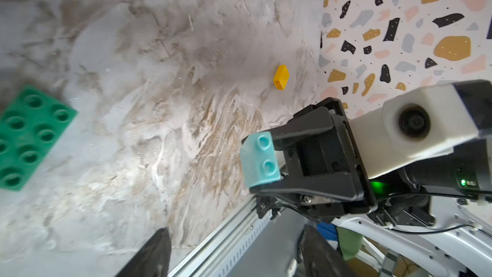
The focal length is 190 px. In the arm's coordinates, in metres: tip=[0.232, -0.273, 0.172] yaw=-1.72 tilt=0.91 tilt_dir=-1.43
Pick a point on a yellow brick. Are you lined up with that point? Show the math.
Yellow brick: pixel (282, 74)
Spot straight below the gripper: (116, 159)
Error right in the picture ~ 0.317 m
Error up in the picture ~ 0.083 m
Picture right, in the arm's axes = (cos(yaw), sin(yaw)) = (cos(-1.72), sin(-1.72)) = (-0.149, -0.989)
Picture up, in the arm's axes = (-sin(yaw), cos(yaw)) = (0.989, -0.149)
Move = error right * picture right + error up * picture up = 0.317 * (-0.149, -0.989) + 0.083 * (0.989, -0.149) = (0.035, -0.326) m
Goal = tip + move = (0.232, -0.273) + (0.035, -0.326) = (0.267, -0.599) m
Distance to move = sqrt(0.035**2 + (-0.326)**2) = 0.328 m
Lined up (within 0.02 m)? 0.328 >= 0.02, so no
